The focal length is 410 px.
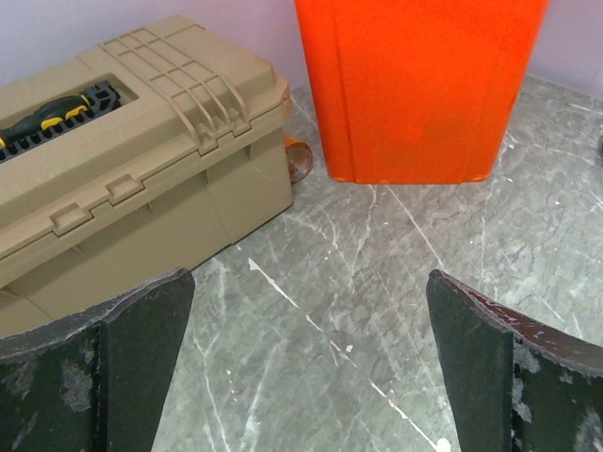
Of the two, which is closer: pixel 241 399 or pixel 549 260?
pixel 241 399

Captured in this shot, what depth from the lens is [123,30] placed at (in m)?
0.56

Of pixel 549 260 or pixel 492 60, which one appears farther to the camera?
pixel 549 260

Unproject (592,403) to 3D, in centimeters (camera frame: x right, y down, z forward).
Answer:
(4.2, 2.5, 5.5)

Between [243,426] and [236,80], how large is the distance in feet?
1.09

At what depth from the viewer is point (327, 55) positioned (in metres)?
0.44

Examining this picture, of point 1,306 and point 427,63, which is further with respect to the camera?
point 427,63

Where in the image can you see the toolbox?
(96, 180)

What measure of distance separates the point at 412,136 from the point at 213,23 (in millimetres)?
357

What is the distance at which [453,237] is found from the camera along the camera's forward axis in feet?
1.62

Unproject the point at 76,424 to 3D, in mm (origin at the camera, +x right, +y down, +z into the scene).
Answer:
(-45, 40, 83)

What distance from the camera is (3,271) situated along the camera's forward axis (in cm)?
33.6

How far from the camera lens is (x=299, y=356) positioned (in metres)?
0.43

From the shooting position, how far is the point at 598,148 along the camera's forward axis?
0.56m

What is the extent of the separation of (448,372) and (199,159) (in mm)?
327

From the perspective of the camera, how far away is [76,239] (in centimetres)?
36.0

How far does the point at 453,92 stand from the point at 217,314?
0.37 metres

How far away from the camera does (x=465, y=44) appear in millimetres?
401
